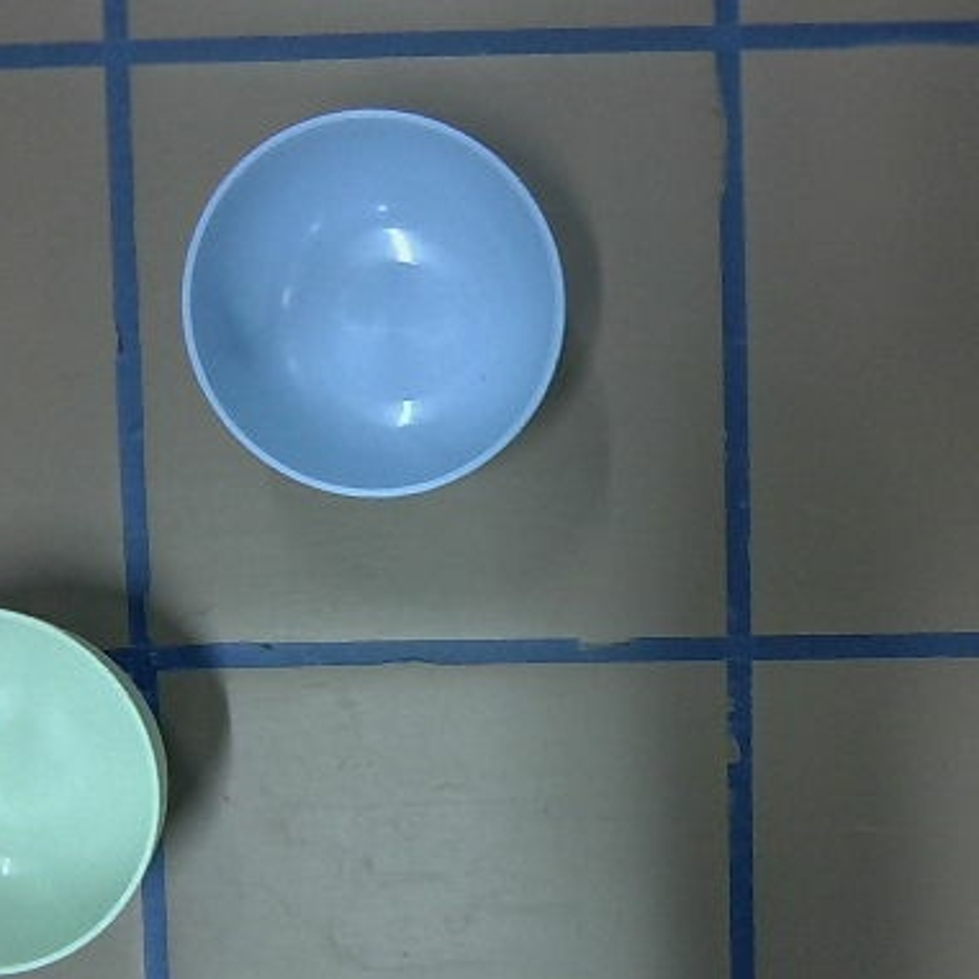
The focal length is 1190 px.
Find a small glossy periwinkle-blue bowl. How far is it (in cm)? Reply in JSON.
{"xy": [373, 283], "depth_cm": 46.1}
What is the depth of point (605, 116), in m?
0.468
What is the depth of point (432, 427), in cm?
46.1
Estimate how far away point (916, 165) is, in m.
0.468
